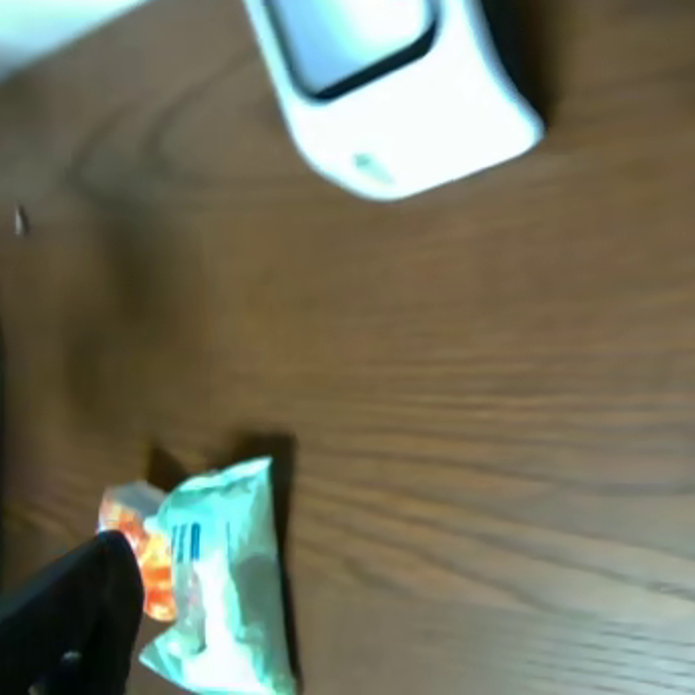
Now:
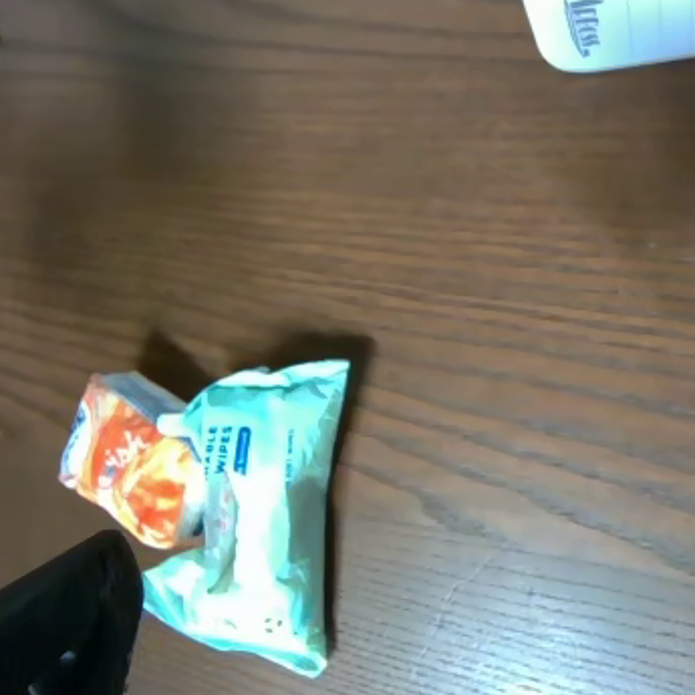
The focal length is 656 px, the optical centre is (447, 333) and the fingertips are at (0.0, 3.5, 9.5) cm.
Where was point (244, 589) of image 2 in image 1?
[211, 649]
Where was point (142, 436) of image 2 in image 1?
[138, 535]
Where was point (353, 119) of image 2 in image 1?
[258, 257]
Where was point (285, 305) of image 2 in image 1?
[233, 414]
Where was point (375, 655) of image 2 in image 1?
[332, 693]
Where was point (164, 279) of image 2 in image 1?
[153, 403]
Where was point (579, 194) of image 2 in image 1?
[418, 298]
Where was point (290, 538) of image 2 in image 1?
[240, 605]
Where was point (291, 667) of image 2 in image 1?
out of view
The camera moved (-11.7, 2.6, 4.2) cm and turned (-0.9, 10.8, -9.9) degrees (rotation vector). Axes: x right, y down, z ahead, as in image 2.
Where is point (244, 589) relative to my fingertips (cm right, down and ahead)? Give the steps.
Match in image 1: (211, 649)
Lens distortion: small
Corrected for the turn = (211, 649) rotated by (0.9, -10.8, 9.9) degrees = (5, 607)
Parallax in x = 5 - 244 = -239 px
Pixels from centre = 5 - 447 = -442 px
Depth = (focal length * move right - pixels from centre * move ahead) / parallax = (656 * (-11.7) - (-442) * 4.2) / (-239) = (-7675.2 - (-1856.4)) / (-239) = -5818.8 / (-239) = 24.3 cm
Right of the camera = (x - centre x) * depth / focal length = (244 - 447) * 24.3 / 656 = -7.5 cm
Down from the camera = (y - centre y) * depth / focal length = (589 - 333) * 24.3 / 656 = 9.5 cm
Offset = (right, down, depth) - fingertips = (-7.5, 9.5, 24.3) - (0.0, 3.5, 9.5) = (-7.5, 6.0, 14.8) cm
Between the fingers? no
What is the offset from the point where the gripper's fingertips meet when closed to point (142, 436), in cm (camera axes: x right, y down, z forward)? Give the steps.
Match in image 1: (138, 535)
Lens distortion: small
Corrected for the turn = (138, 535) rotated by (0.9, -10.8, 9.9) degrees = (-62, 474)
Parallax in x = -62 - 142 = -204 px
Pixels from centre = -62 - 447 = -509 px
Depth = (focal length * move right - pixels from centre * move ahead) / parallax = (656 * (-11.7) - (-509) * 4.2) / (-204) = (-7675.2 - (-2137.8)) / (-204) = -5537.4 / (-204) = 27.1 cm
Right of the camera = (x - centre x) * depth / focal length = (142 - 447) * 27.1 / 656 = -12.6 cm
Down from the camera = (y - centre y) * depth / focal length = (436 - 333) * 27.1 / 656 = 4.3 cm
Offset = (right, down, depth) - fingertips = (-12.6, 4.3, 27.1) - (0.0, 3.5, 9.5) = (-12.6, 0.8, 17.6) cm
Between the fingers? no
